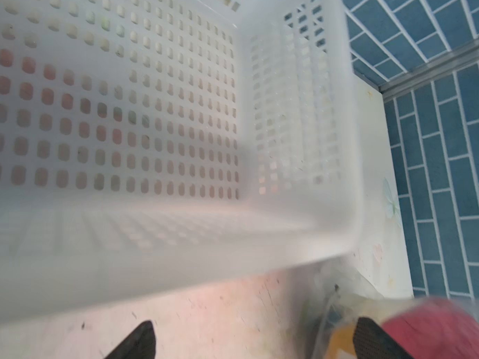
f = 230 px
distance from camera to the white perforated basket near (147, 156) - 0.182 m
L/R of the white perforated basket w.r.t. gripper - left
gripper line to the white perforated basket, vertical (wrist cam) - up 0.031 m
